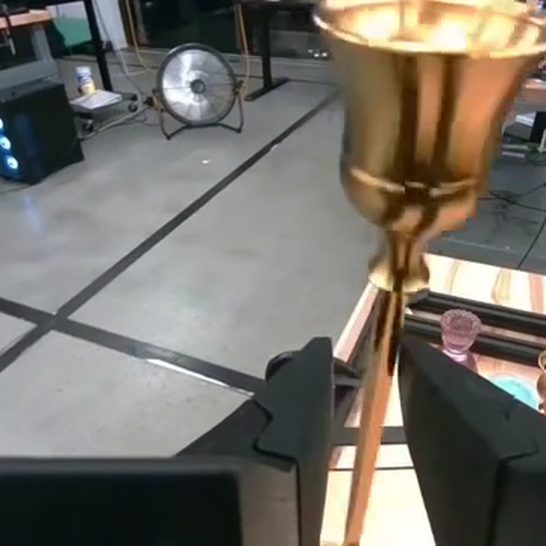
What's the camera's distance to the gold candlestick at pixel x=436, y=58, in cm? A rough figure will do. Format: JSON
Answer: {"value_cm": 7}
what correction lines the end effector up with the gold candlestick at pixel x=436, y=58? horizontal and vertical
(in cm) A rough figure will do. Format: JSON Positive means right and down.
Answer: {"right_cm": 1, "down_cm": -6}
